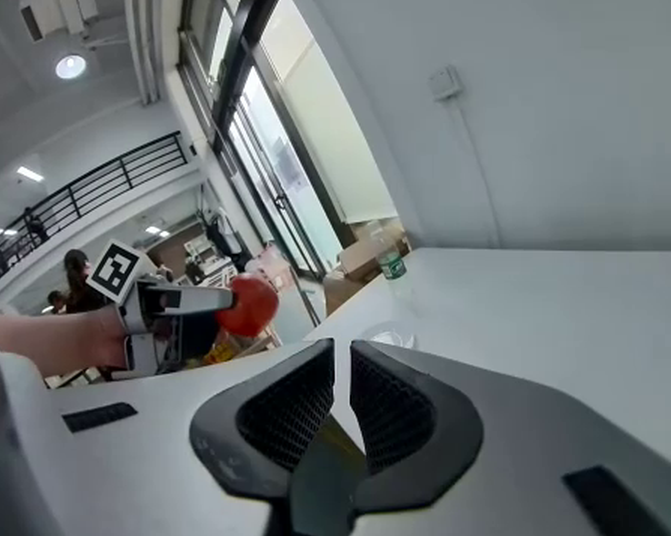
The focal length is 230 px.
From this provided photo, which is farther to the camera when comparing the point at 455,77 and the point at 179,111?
the point at 179,111

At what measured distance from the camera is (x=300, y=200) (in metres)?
2.14

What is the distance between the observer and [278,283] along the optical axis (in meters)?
3.11

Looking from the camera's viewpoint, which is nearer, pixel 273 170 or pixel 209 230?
pixel 273 170

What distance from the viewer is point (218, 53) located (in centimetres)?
195.5

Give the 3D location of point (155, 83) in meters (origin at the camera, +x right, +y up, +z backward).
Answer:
(-3.915, 3.700, -3.117)

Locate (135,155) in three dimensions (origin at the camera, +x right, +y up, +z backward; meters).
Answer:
(-4.187, 2.144, -3.481)

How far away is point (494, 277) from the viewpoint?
483 mm

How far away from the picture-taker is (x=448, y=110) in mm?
514

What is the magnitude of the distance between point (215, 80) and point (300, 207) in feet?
5.90

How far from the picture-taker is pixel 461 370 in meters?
0.08

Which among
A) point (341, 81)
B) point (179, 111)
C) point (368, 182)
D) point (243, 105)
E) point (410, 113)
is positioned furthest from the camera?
point (179, 111)

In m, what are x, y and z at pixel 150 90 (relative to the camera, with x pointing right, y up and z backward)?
(-4.053, 3.581, -3.192)

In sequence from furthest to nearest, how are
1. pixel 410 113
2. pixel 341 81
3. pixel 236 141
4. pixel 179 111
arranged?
pixel 179 111 → pixel 236 141 → pixel 341 81 → pixel 410 113

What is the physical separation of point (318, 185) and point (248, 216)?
7.839 feet

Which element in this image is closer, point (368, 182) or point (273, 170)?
point (368, 182)

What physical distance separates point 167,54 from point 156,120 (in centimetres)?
151.3

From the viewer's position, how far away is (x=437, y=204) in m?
0.74

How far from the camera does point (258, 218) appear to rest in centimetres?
339.9

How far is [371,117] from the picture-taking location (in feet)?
2.32

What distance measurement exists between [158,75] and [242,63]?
3713 mm

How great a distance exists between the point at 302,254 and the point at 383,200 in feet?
5.20

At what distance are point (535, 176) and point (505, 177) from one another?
8.4 centimetres
